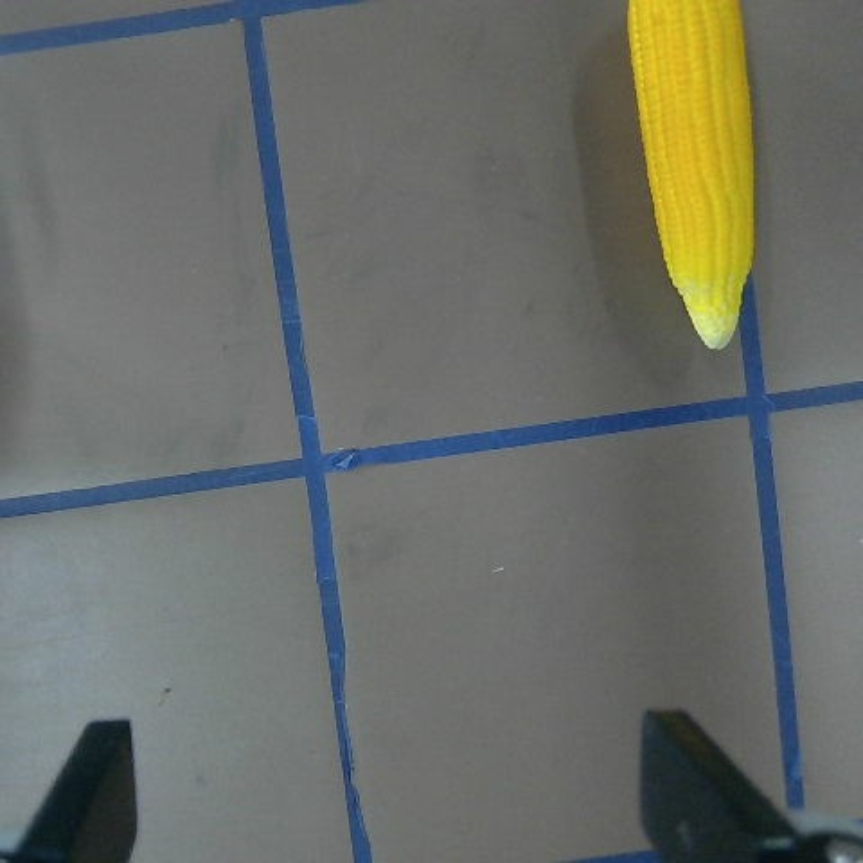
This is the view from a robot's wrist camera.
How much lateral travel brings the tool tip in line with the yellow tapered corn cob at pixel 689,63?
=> right by 158 mm
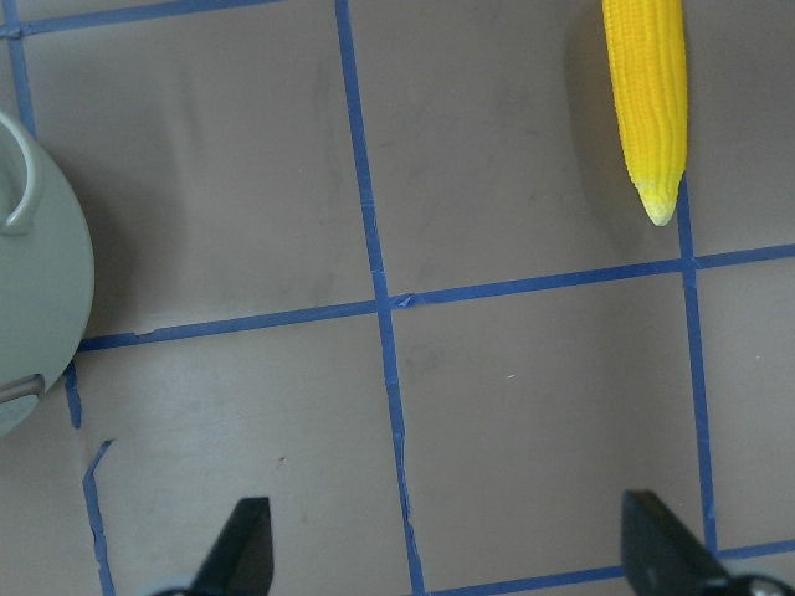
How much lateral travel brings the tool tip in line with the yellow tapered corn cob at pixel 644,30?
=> right by 150 mm
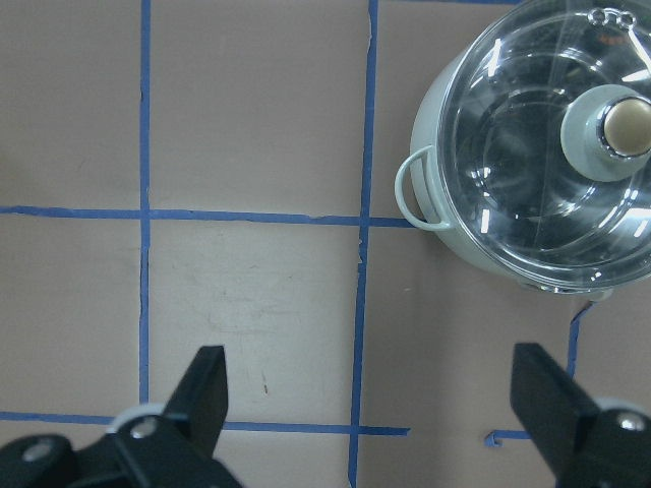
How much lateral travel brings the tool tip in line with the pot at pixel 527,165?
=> right by 158 mm
